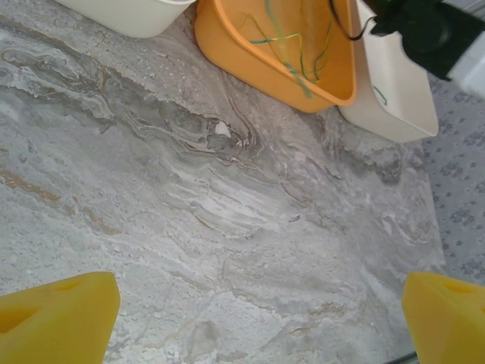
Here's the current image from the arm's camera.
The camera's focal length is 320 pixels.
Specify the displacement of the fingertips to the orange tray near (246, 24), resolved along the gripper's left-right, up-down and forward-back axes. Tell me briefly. 0.018 m to the left, 0.065 m up and 0.417 m forward.
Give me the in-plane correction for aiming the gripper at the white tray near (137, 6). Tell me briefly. Roughly 0.105 m to the left and 0.082 m up.
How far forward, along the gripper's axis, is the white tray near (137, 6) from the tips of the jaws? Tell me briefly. About 0.232 m along the axis.
